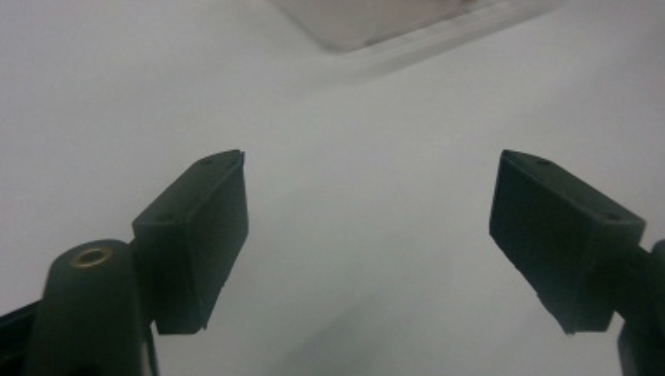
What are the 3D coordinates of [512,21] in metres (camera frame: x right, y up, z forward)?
(0.144, 0.132, 0.293)

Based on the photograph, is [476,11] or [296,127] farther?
[476,11]

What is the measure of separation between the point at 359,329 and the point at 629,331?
8.7 cm

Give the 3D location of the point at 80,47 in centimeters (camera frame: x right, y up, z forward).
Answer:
(-15.7, 8.8, 23.8)

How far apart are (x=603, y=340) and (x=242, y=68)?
227 mm

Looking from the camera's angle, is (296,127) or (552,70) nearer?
(296,127)

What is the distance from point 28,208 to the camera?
0.533 feet

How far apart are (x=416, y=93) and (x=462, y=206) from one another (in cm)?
8.6

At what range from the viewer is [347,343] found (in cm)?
13.4

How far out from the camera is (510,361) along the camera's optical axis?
0.133 metres

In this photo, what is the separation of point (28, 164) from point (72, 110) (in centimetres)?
3.9

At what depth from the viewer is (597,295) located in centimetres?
7.5

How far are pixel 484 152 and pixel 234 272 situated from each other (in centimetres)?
14.1

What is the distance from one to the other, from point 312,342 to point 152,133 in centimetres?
13.3

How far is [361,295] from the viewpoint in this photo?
14.6cm

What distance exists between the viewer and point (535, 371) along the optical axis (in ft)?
0.429

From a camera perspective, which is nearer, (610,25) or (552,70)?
(552,70)

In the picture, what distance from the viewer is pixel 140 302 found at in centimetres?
6.3

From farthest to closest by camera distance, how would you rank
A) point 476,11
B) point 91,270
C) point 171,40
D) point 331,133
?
point 476,11
point 171,40
point 331,133
point 91,270

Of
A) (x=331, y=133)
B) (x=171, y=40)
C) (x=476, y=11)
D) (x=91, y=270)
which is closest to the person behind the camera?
(x=91, y=270)

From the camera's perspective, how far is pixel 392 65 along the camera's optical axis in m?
0.245

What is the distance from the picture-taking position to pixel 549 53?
26.8 cm

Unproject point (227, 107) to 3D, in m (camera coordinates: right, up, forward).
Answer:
(-0.058, 0.045, 0.211)
